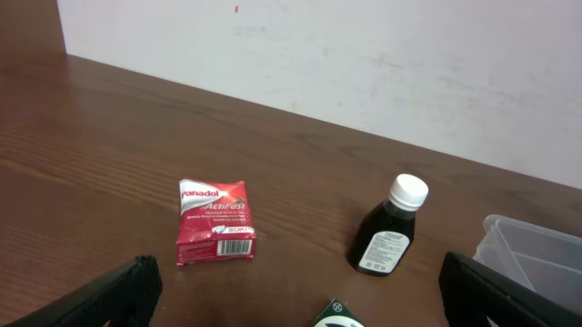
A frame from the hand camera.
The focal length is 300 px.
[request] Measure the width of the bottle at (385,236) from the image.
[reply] Approximately 5 centimetres
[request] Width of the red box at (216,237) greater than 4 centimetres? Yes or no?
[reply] Yes
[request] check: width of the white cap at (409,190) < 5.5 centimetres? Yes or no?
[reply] Yes
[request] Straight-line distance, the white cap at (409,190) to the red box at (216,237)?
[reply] Approximately 17 centimetres
